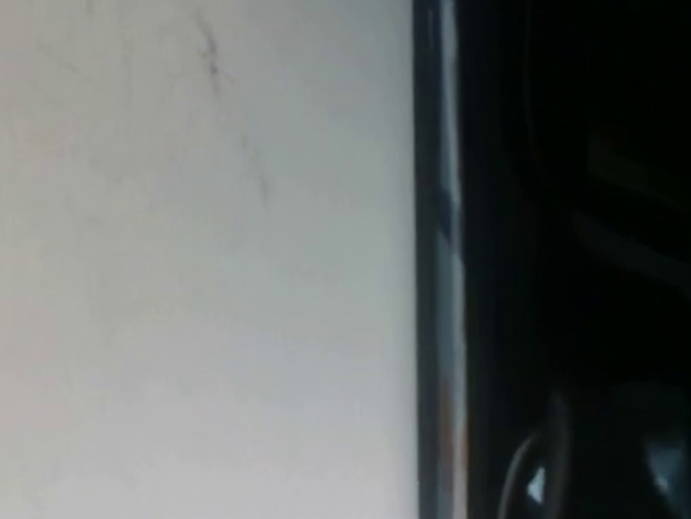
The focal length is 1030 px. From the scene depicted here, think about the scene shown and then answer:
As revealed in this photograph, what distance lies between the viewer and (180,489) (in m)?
0.169

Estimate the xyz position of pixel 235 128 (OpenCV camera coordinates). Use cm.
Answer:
(-1.7, -2.0, 15.8)

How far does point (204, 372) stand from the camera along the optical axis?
16.5 cm

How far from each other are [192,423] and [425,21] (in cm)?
7.3

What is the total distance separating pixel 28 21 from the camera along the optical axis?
155 mm

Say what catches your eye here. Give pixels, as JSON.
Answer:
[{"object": "glasses", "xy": [654, 514]}, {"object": "case wall", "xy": [433, 260]}]

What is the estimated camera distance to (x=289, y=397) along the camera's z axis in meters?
0.166

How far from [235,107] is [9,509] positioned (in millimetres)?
75

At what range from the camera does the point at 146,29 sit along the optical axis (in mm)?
155

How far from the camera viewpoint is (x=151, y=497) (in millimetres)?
169

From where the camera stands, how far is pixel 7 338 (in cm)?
16.4

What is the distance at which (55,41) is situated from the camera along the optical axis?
155 millimetres

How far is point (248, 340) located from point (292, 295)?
1.0 cm

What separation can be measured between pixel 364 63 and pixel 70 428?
0.074 meters

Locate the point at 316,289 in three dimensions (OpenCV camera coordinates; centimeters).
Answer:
(-0.5, 0.5, 16.2)
